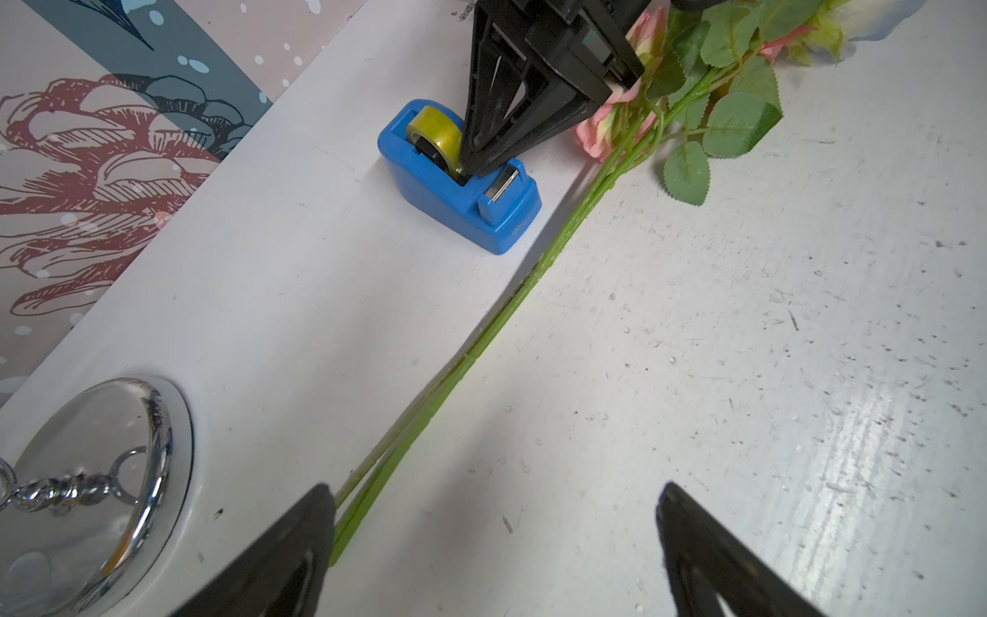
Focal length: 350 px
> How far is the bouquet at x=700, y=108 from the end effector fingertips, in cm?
24.5
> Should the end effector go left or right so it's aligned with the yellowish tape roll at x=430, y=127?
left
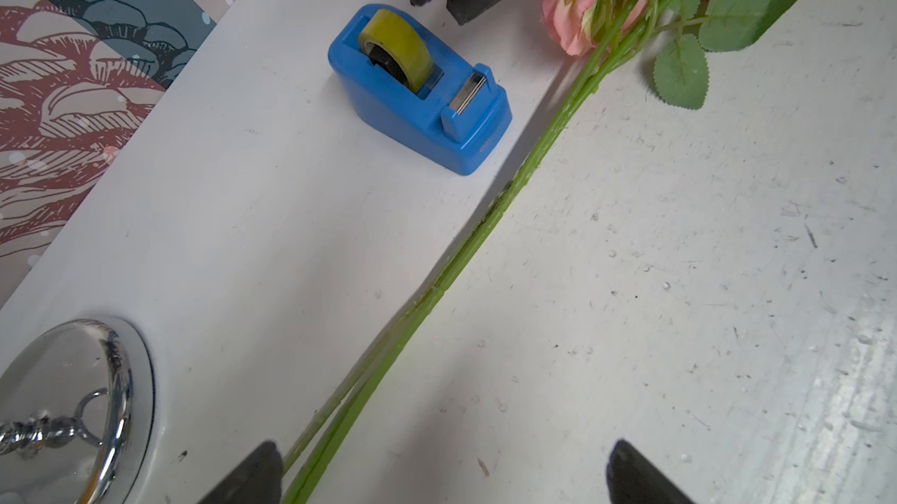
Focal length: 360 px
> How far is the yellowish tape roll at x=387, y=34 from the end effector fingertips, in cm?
20.2
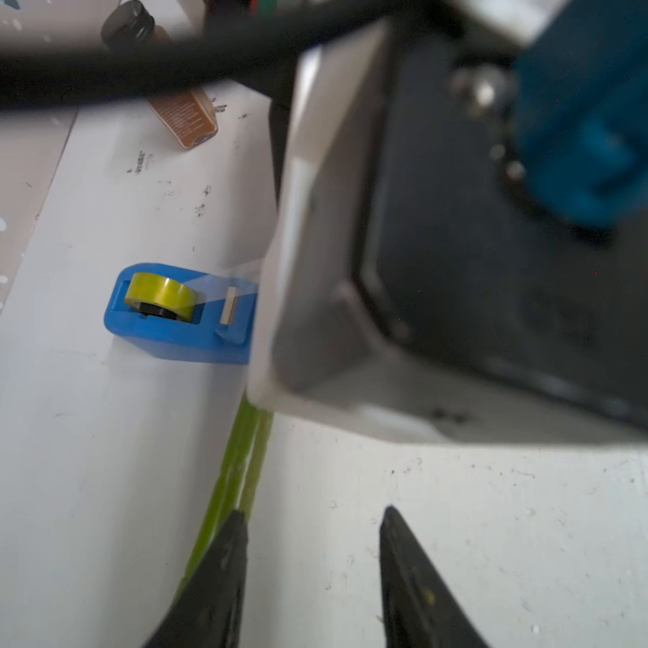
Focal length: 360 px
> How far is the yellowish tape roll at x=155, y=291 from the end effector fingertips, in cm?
19.0
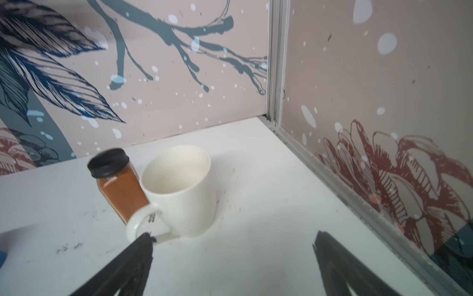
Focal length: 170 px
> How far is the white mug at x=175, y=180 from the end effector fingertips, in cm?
16.5
